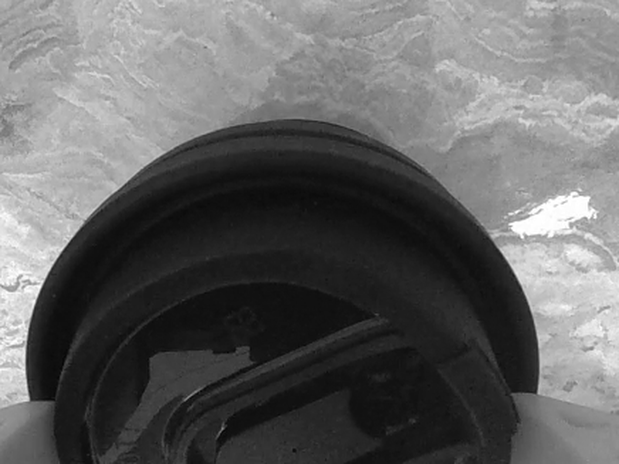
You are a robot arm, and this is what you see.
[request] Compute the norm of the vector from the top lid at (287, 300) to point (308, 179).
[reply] Approximately 0.7 inches
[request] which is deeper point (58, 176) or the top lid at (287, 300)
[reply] Point (58, 176)
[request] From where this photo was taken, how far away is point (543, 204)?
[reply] Approximately 5.7 inches
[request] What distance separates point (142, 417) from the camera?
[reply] Approximately 3.3 inches
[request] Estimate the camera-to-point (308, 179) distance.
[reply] Approximately 3.3 inches
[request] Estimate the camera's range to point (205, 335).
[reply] Approximately 3.1 inches
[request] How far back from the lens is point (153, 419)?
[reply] Approximately 3.3 inches
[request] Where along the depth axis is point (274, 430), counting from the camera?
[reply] Approximately 3.4 inches
